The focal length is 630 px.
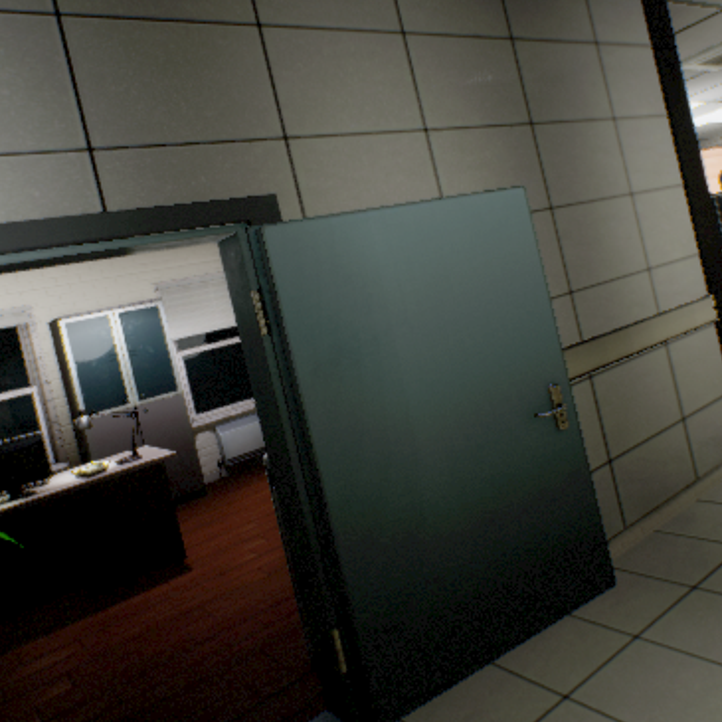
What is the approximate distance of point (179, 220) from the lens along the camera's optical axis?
2.29 metres

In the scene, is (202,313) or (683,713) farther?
(202,313)

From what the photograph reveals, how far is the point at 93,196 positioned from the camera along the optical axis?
2.13 m

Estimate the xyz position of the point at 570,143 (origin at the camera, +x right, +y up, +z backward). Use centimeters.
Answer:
(122, 130, -374)

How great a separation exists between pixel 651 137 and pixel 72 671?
4.88 meters

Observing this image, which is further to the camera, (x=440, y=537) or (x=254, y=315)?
(x=440, y=537)

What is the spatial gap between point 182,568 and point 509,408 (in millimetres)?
3109

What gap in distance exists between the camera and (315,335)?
8.23ft

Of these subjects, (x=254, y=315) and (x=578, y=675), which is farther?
(x=578, y=675)

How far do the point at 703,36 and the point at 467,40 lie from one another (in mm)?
3641

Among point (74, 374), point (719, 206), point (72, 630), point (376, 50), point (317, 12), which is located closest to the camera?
point (317, 12)

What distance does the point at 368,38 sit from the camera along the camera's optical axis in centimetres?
290

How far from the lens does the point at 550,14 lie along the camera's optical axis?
371 centimetres

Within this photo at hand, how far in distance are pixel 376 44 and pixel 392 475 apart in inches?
78.5

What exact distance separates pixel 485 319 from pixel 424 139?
936 millimetres

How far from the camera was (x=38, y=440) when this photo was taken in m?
4.43

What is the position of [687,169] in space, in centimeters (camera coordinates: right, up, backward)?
(223, 134, -444)

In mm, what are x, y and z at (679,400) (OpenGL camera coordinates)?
(2004, -230, -4192)

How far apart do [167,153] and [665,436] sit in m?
3.38

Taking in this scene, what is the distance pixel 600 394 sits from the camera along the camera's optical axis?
3.73m

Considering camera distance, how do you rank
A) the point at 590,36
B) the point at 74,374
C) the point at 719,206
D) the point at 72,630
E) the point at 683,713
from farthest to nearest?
the point at 719,206
the point at 74,374
the point at 72,630
the point at 590,36
the point at 683,713

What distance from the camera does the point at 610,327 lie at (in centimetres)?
383

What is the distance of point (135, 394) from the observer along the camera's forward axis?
653cm
